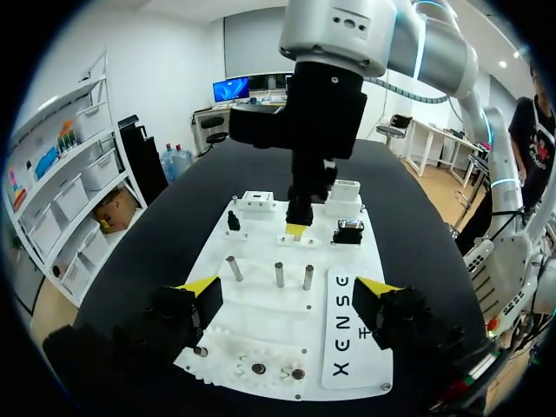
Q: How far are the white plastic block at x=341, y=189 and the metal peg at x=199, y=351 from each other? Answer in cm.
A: 27.6 cm
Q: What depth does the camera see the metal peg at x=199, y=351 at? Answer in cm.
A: 10.4 cm
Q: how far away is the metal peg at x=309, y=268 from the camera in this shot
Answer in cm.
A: 17.0 cm
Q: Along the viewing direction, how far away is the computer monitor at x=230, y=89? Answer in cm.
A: 237.3 cm
